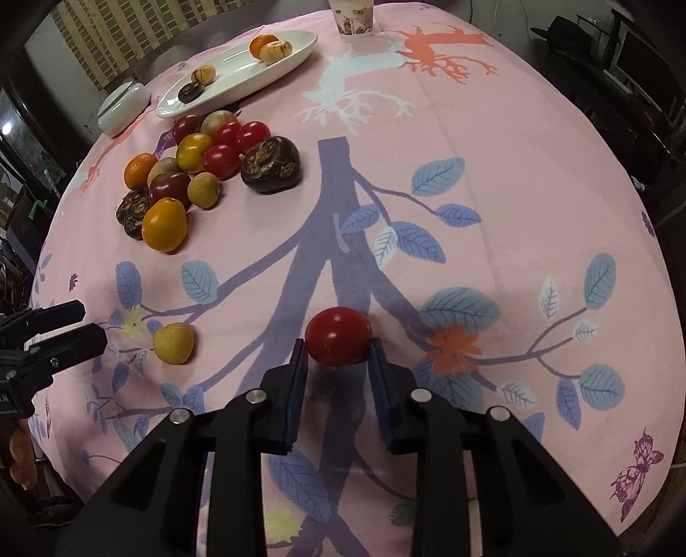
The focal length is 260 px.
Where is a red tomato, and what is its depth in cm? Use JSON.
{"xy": [338, 335], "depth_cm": 11.2}
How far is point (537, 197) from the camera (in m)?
0.135
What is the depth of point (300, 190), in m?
0.178
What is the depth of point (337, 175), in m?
0.177
